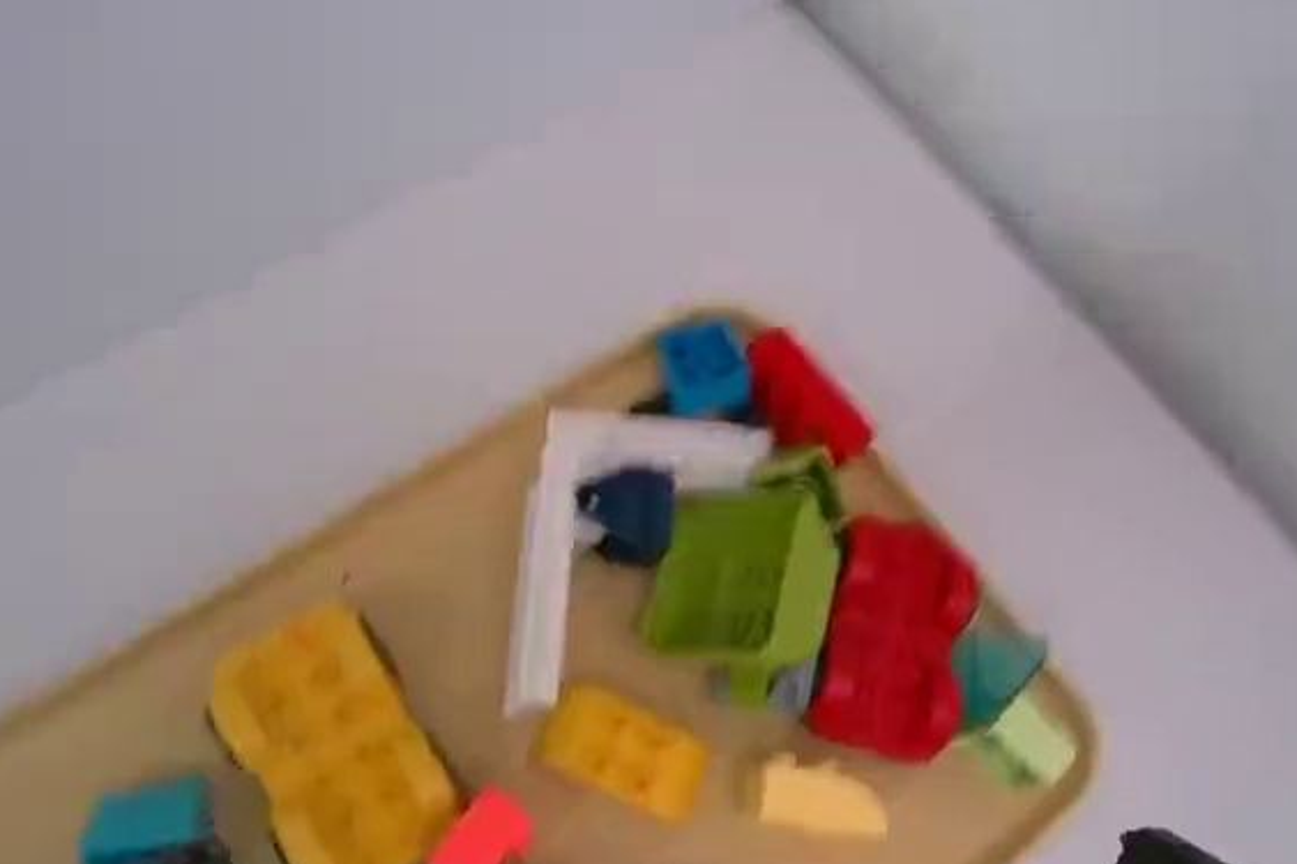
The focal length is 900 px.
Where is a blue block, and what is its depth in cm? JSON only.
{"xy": [153, 819], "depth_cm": 29.5}
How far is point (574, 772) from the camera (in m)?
0.326
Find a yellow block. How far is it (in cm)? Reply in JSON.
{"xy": [613, 745], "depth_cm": 32.9}
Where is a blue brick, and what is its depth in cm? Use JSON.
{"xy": [706, 362], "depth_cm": 37.8}
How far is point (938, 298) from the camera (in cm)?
44.8
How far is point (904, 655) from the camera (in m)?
0.351
